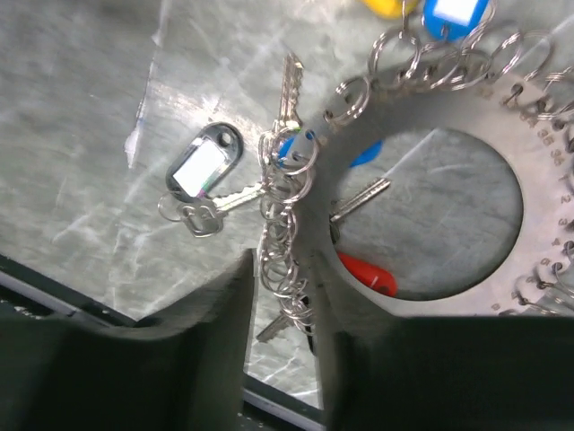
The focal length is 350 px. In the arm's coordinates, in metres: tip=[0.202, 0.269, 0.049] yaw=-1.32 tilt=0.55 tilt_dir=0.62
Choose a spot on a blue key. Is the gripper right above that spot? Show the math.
Blue key: at (455, 17)
Going straight down, the gripper lands at: (295, 232)
Error right in the picture ≈ 0.061 m
Error up in the picture ≈ 0.092 m
Picture right, in the arm's axes = (cos(yaw), sin(yaw)) = (cos(-1.32), sin(-1.32)) = (0.248, -0.969)
Picture up, in the arm's axes = (-sin(yaw), cos(yaw)) = (0.969, 0.248)
Move = error right × picture right + error up × picture up = 0.061 × (0.248, -0.969) + 0.092 × (0.969, 0.248) = (0.104, -0.036) m
New position = tip + move = (0.202, 0.269) + (0.104, -0.036) = (0.306, 0.233) m
Distance to move = √(0.104² + (-0.036)²) = 0.110 m
Lined up (within 0.02 m)? 0.110 ≥ 0.02, so no
